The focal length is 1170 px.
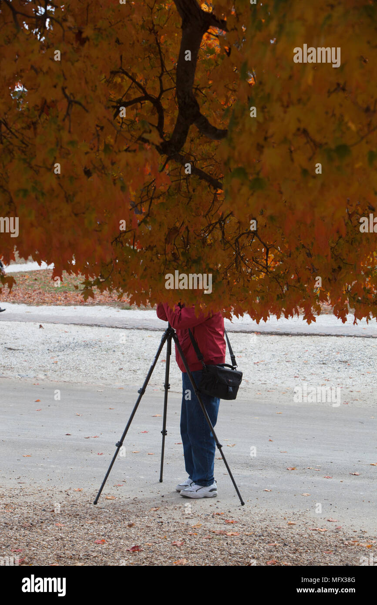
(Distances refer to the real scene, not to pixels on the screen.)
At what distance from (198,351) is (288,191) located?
642 cm

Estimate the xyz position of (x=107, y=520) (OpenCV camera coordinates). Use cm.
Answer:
(-68, 183, 981)

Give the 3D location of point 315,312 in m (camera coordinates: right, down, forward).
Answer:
(1.11, 0.09, 10.24)

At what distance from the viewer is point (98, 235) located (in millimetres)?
5090

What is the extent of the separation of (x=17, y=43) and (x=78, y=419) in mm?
11791

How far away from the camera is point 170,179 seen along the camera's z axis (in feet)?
24.4

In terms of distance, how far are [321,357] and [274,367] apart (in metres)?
1.49

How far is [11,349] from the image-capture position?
2531 cm

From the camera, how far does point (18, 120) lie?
5.61 m

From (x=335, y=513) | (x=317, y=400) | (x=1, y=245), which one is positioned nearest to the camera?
(x=1, y=245)

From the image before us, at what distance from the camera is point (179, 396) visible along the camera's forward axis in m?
18.9

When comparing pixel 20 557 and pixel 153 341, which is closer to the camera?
pixel 20 557

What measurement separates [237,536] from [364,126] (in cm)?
575

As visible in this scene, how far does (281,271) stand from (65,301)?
96.5 feet

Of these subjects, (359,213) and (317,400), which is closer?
(359,213)

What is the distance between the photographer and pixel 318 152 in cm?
379

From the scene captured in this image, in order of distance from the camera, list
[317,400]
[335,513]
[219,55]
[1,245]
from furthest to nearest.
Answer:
[317,400]
[335,513]
[219,55]
[1,245]

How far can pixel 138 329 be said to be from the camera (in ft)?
96.0

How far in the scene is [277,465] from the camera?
13.0m

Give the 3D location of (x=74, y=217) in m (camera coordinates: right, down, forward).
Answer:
(-0.47, -0.35, 4.81)

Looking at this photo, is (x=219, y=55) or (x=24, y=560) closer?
(x=219, y=55)

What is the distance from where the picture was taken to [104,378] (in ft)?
71.4
